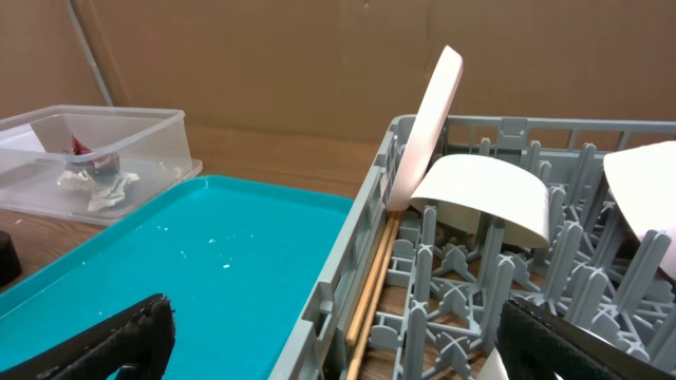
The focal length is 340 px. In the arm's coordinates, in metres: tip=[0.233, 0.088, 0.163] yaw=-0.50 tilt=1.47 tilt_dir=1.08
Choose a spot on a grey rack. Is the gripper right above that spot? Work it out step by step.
Grey rack: at (625, 311)
Spot straight below the gripper: below the picture
Offset right in the picture ≈ 0.218 m
Offset up in the picture ≈ 0.120 m
Picture right, in the arm's axes = (cos(yaw), sin(yaw)) = (cos(-0.50), sin(-0.50)) = (0.878, -0.479)
Picture up, in the arm's axes = (-sin(yaw), cos(yaw)) = (0.479, 0.878)
Move = offset right × picture right + offset up × picture up = 0.218 × (0.878, -0.479) + 0.120 × (0.479, 0.878) = (0.249, 0.001) m
Goal = tip + move = (0.233, 0.088) + (0.249, 0.001) = (0.482, 0.089) m
Distance to move = √(0.249² + 0.001²) = 0.249 m
Lined up (within 0.02 m)? 0.249 ≥ 0.02, so no
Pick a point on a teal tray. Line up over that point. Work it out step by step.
Teal tray: at (224, 244)
Spot straight below the gripper: below the picture
Offset right in the picture ≈ -0.144 m
Offset up in the picture ≈ 0.249 m
Picture right, in the arm's axes = (cos(yaw), sin(yaw)) = (cos(-0.50), sin(-0.50)) = (0.878, -0.479)
Picture up, in the arm's axes = (-sin(yaw), cos(yaw)) = (0.479, 0.878)
Move = offset right × picture right + offset up × picture up = -0.144 × (0.878, -0.479) + 0.249 × (0.479, 0.878) = (-0.007, 0.288) m
Goal = tip + move = (0.233, 0.088) + (-0.007, 0.288) = (0.226, 0.376) m
Distance to move = √((-0.007)² + 0.288²) = 0.288 m
Lined up before the move (within 0.02 m)? 0.288 ≥ 0.02, so no
